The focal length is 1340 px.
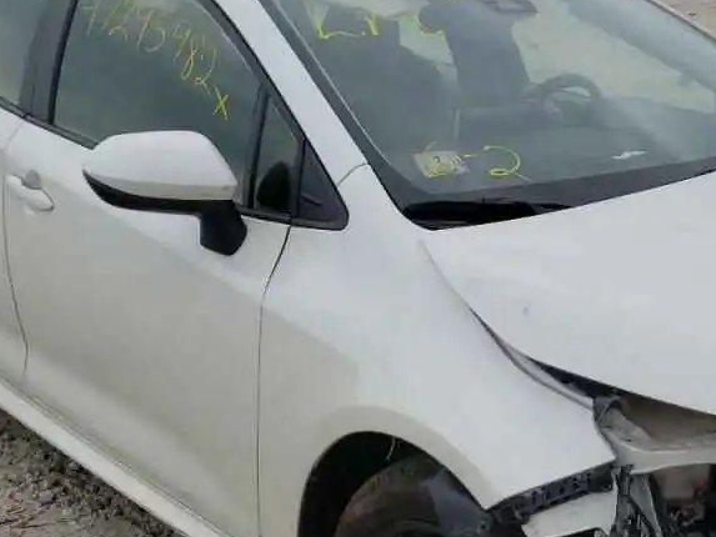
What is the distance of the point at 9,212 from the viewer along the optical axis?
3.91 metres

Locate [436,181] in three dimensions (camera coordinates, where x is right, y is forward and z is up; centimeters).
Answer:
(17, 289, 18)

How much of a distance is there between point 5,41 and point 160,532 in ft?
4.99

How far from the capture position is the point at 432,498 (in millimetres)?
2547

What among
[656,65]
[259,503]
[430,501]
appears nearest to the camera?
[430,501]

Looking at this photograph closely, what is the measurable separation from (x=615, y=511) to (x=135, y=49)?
193cm

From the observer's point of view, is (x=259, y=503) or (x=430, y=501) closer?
(x=430, y=501)

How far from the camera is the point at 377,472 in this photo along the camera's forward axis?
278 cm

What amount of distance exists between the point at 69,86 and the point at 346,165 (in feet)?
4.01

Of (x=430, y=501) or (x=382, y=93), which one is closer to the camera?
(x=430, y=501)

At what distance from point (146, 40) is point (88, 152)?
0.33 m

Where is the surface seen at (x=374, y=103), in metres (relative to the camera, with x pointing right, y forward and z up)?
(0.04, 3.08, 0.37)

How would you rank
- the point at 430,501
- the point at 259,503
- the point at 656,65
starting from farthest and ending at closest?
the point at 656,65 > the point at 259,503 > the point at 430,501

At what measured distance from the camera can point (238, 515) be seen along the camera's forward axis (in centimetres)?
315

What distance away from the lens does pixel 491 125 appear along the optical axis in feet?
10.3

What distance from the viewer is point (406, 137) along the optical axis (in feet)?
9.88

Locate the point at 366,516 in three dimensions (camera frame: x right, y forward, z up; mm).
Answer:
(17, 2727, -505)

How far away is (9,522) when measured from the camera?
4248 millimetres

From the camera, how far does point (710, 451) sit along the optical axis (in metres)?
2.26

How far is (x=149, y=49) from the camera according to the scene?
356cm

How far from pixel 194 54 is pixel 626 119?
106cm

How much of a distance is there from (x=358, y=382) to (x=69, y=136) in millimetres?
1425
